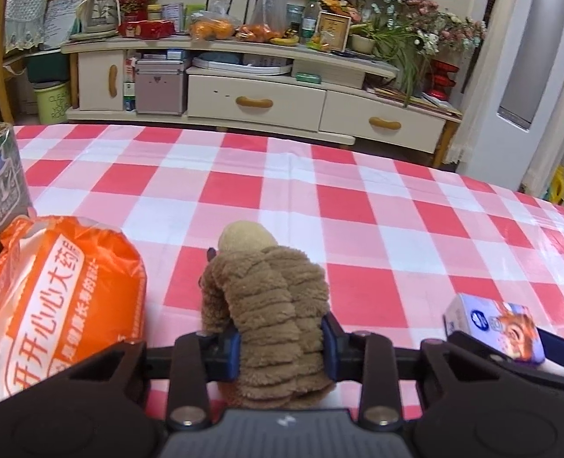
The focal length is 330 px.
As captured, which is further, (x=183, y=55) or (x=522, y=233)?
(x=183, y=55)

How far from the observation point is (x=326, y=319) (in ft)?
0.401

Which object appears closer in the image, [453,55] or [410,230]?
[410,230]

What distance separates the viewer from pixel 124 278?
127 mm

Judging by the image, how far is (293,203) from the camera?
0.902ft

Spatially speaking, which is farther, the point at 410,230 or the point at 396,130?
the point at 396,130

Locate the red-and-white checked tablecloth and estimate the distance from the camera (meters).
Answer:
[354,198], 0.296 meters

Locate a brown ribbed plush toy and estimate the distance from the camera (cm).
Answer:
[266,286], 12.3 cm

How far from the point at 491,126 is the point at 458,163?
228 millimetres

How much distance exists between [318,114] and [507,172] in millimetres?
810

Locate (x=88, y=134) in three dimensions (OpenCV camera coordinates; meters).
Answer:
(-0.231, -0.115, 0.333)

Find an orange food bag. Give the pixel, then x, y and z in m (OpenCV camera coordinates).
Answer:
(46, 308), at (-0.083, 0.027, 0.092)

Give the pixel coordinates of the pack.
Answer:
[495, 330]

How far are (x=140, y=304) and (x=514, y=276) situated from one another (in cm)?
29.8

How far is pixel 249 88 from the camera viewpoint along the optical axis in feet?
3.593

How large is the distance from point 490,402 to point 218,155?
0.312 meters

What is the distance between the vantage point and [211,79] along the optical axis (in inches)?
42.20

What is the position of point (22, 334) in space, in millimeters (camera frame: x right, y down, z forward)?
(-87, 34, 81)

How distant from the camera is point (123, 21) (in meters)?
1.011

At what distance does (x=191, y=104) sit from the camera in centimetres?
112.7

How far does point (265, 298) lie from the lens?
0.395 ft
